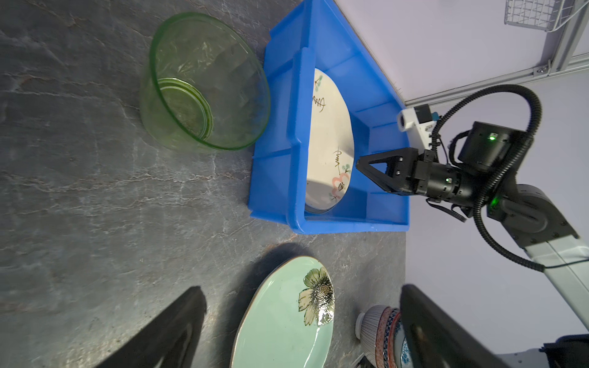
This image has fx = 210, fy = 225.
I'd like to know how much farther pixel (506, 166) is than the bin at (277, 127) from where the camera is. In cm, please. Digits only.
5.9
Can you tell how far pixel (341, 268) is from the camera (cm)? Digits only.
42.1
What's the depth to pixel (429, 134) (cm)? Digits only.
35.2
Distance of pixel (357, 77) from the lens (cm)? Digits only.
34.1
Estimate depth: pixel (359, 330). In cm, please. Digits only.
44.7
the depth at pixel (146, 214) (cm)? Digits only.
18.4
